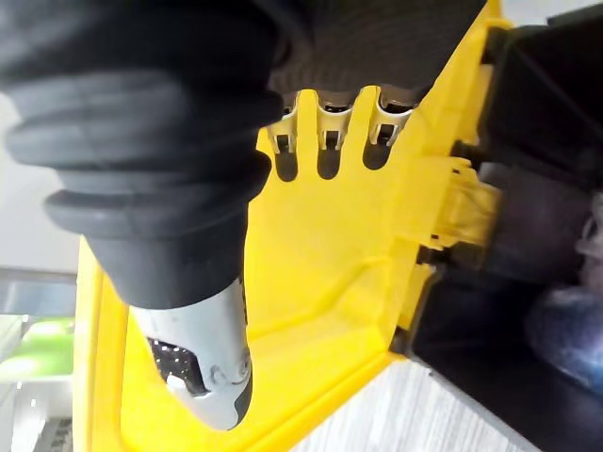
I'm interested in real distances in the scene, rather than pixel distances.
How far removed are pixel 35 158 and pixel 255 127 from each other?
0.114 feet

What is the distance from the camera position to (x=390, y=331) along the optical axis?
33.0 cm

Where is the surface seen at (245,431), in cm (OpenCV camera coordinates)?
(-3.8, 15.4, 22.1)

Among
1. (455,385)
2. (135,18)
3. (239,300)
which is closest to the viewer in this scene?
(135,18)

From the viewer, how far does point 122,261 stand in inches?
1.85

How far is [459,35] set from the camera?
6.5cm

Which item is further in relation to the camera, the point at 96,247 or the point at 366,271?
the point at 366,271

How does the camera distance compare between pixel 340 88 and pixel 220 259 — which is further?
pixel 340 88

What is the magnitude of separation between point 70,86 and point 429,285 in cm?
34.6

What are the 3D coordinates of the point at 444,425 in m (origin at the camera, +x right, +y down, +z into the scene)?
(0.330, 0.420, 0.624)

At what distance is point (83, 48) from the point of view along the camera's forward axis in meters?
0.034

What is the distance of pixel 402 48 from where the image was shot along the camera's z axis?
0.063 m

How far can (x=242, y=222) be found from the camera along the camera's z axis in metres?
0.057

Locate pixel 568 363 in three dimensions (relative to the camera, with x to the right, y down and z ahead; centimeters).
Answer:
(32.3, 15.3, 33.0)

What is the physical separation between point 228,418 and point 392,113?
0.122 m

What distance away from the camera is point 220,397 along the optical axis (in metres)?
0.065

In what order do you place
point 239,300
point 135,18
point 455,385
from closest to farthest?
point 135,18
point 239,300
point 455,385

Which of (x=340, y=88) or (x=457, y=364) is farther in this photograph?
(x=457, y=364)

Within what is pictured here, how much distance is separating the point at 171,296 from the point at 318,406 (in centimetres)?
26.7

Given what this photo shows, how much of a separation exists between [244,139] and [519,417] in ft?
1.107

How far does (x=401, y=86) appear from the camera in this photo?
0.078 meters

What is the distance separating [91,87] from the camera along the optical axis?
36 millimetres

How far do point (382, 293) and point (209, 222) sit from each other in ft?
1.041
